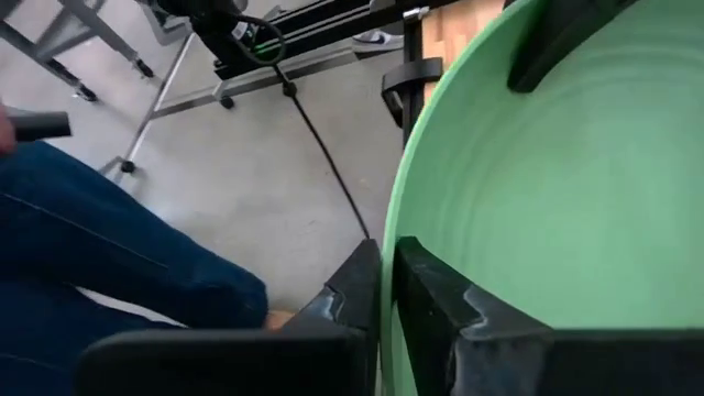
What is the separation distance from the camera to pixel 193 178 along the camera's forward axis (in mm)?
1562

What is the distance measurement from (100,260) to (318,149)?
0.822 m

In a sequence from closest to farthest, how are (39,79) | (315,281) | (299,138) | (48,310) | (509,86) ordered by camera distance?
(509,86), (48,310), (315,281), (299,138), (39,79)

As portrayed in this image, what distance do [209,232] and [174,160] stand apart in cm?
56.0

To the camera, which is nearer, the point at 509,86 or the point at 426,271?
the point at 426,271

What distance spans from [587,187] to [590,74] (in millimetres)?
45

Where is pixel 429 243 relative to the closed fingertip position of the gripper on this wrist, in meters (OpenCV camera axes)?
(0.019, -0.002, 0.017)

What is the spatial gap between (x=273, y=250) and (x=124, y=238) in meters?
0.572

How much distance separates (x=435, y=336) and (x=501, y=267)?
0.080 m

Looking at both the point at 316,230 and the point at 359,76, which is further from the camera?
the point at 359,76

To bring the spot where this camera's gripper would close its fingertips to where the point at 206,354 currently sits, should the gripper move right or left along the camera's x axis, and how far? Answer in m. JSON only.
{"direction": "left", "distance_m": 0.024}

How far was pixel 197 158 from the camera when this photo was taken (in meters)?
1.616

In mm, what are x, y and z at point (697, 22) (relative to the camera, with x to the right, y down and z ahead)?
(129, -64, 131)

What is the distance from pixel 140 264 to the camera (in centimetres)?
65.0

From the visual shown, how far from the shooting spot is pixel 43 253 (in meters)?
0.540

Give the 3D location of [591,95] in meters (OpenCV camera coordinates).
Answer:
(0.098, -0.041, 0.141)

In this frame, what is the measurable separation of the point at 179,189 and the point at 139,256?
3.253 ft

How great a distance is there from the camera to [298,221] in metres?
1.182

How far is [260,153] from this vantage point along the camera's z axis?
4.737 ft

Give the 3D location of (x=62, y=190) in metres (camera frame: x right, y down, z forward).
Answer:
(-0.441, -0.009, 0.548)

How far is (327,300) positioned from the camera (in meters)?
0.066

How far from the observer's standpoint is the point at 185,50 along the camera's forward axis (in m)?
2.205

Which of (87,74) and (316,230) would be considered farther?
(87,74)

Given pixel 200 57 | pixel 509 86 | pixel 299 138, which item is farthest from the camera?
pixel 200 57

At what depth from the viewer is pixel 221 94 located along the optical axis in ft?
5.669

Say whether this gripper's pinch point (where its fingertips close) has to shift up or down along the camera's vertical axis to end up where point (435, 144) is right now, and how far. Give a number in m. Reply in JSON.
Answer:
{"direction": "up", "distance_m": 0.036}

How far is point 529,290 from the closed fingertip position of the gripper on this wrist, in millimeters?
70
